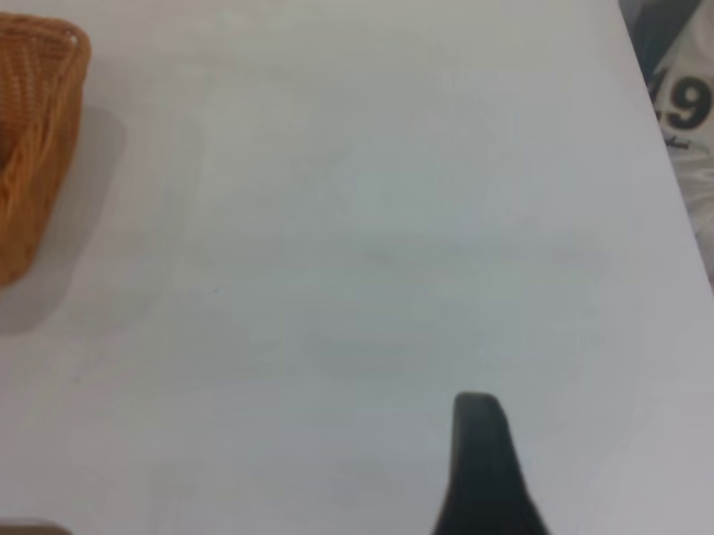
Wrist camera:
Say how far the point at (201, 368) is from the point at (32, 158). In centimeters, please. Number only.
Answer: 16.3
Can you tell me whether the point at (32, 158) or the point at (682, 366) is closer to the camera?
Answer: point at (32, 158)
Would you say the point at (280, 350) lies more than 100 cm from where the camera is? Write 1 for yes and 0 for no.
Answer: 0
